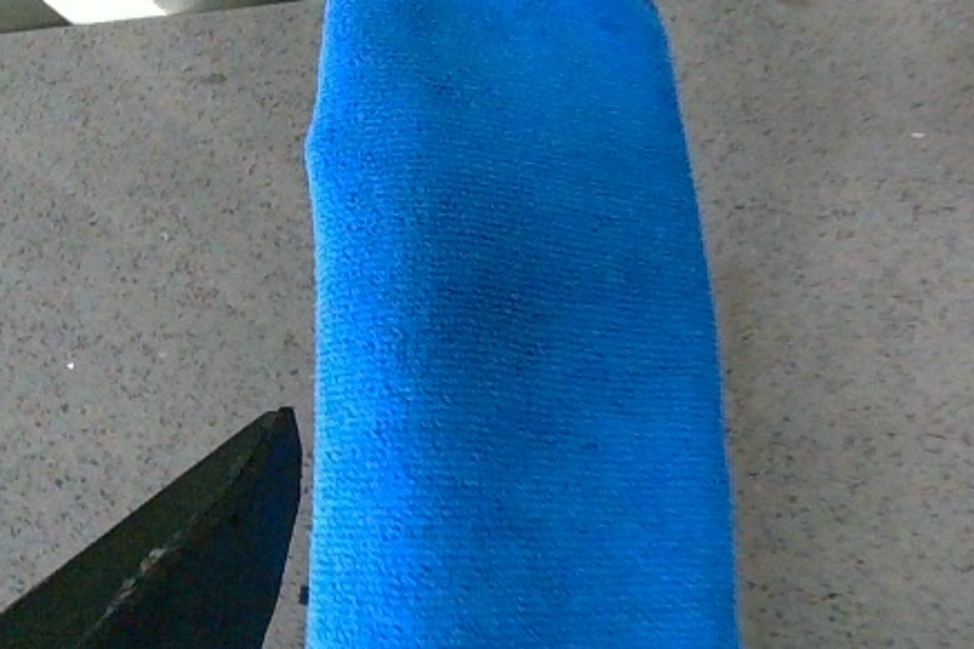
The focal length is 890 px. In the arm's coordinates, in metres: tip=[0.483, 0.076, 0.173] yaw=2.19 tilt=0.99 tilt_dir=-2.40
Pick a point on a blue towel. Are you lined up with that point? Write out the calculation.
Blue towel: at (525, 565)
Where the gripper would land, going straight down: (682, 581)
Error right in the picture ≈ -0.035 m
Error up in the picture ≈ 0.001 m
Picture right, in the arm's axes = (cos(yaw), sin(yaw)) = (cos(2.19), sin(2.19)) = (-0.580, 0.814)
Picture up, in the arm's axes = (-sin(yaw), cos(yaw)) = (-0.814, -0.580)
Move = error right * picture right + error up * picture up = -0.035 * (-0.580, 0.814) + 0.001 * (-0.814, -0.580) = (0.019, -0.029) m
Target = tip + move = (0.483, 0.076) + (0.019, -0.029) = (0.502, 0.047) m
Distance to move = sqrt(0.019^2 + (-0.029)^2) = 0.035 m
Lined up (within 0.02 m)? 0.035 >= 0.02, so no
